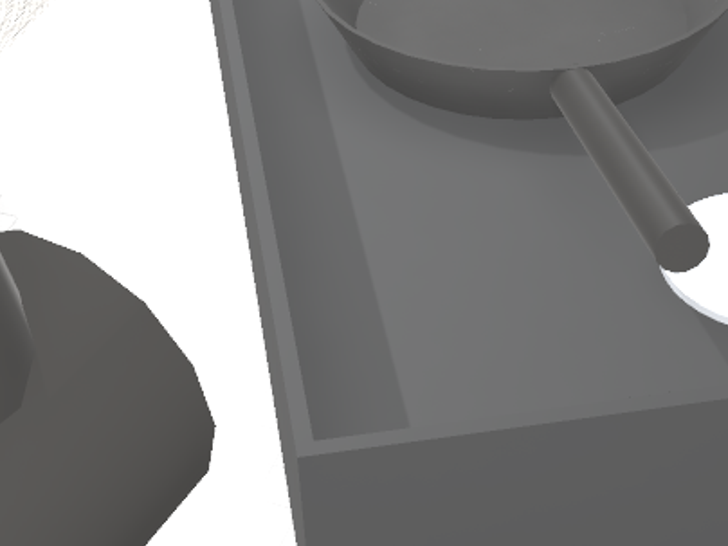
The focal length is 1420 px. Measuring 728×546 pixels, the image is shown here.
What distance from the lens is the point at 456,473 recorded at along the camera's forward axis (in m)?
0.43

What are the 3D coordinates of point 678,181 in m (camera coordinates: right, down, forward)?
(0.153, -0.045, 0.703)

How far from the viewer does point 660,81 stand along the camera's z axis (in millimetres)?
767

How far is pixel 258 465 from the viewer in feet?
1.88

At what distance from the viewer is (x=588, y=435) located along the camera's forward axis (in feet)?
1.41

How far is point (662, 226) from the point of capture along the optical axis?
0.56m

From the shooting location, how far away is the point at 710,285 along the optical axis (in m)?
0.64

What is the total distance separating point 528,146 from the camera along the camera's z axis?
2.394ft

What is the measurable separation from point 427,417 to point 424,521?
145mm

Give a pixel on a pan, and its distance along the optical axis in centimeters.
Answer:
(537, 2), 83.1 centimeters

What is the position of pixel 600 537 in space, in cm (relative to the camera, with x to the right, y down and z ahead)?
(7.6, 8.5, 46.2)

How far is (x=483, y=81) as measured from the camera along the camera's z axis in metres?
0.72
